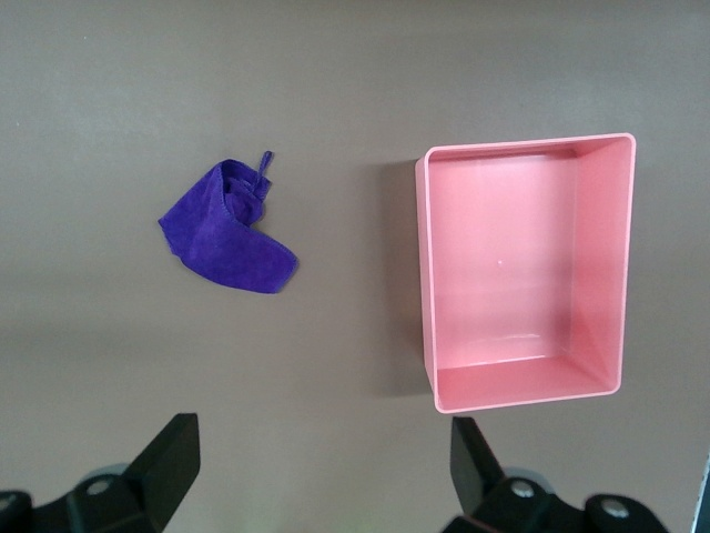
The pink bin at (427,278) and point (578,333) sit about 0.27 m from each other.
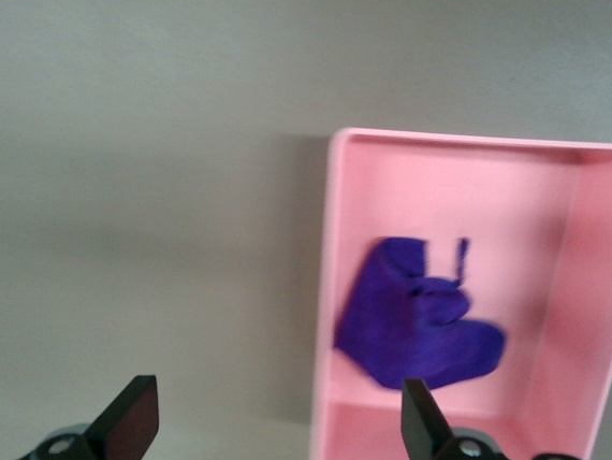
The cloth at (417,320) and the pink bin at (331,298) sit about 0.09 m from each other.
